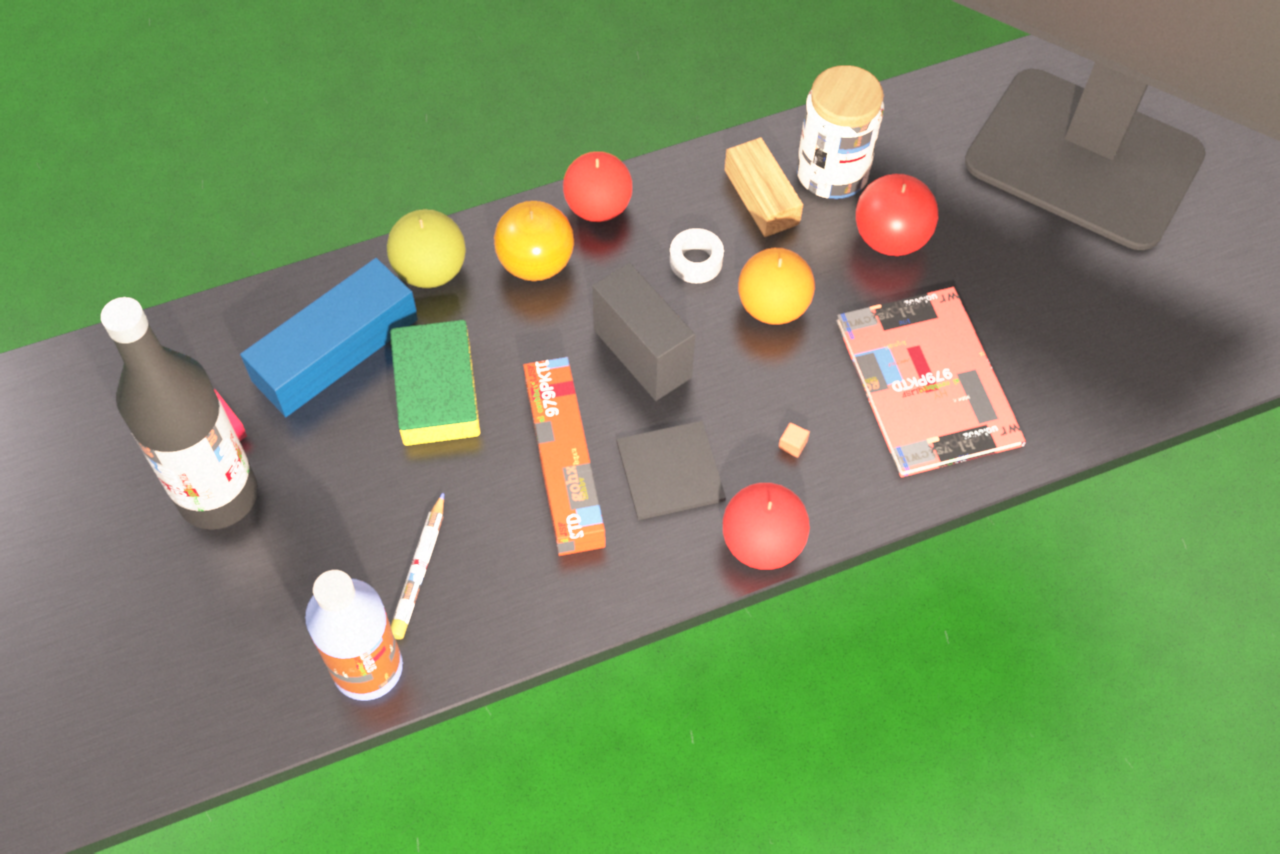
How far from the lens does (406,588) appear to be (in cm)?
132.9

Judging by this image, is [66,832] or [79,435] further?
[79,435]

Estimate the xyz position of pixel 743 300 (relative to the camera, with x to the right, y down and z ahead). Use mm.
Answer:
(101, -124, 1457)

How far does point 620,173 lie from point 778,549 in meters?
0.437

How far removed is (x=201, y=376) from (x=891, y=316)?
66.5 centimetres

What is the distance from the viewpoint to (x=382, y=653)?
1.231 meters

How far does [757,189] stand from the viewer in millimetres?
1522

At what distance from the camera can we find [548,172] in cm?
245.9

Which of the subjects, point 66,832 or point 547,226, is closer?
point 66,832

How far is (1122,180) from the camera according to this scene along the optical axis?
5.131 feet

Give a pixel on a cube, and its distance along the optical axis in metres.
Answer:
[793,439], 1.397 metres

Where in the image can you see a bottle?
(353, 636)

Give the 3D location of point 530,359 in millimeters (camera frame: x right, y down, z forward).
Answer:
(-108, -66, 1462)

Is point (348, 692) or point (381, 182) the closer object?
point (348, 692)

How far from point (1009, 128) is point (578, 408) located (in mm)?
583

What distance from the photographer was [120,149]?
8.117 feet

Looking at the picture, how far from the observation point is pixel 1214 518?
2.162m

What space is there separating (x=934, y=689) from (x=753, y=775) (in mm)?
279

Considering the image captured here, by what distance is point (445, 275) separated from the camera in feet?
4.809
